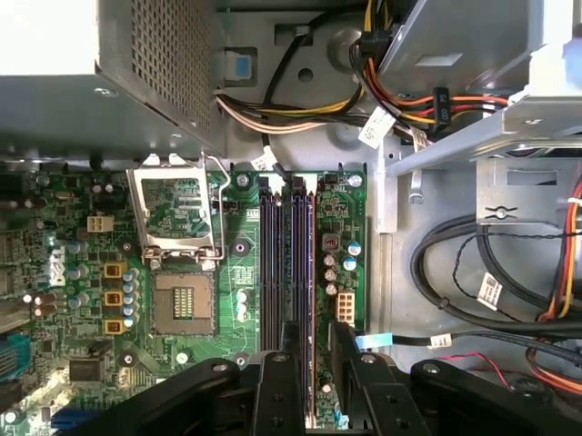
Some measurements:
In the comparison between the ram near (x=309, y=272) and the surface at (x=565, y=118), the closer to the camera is the surface at (x=565, y=118).
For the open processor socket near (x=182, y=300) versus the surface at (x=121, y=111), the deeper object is the open processor socket near (x=182, y=300).
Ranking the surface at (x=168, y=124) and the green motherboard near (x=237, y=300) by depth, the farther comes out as the green motherboard near (x=237, y=300).
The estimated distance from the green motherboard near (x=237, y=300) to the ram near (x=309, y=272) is 52 millimeters.
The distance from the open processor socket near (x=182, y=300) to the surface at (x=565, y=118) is 217 millimeters.
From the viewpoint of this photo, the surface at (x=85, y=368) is 238 millimeters away.
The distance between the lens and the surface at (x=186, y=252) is 229 millimeters.
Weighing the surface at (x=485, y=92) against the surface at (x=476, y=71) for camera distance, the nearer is the surface at (x=476, y=71).
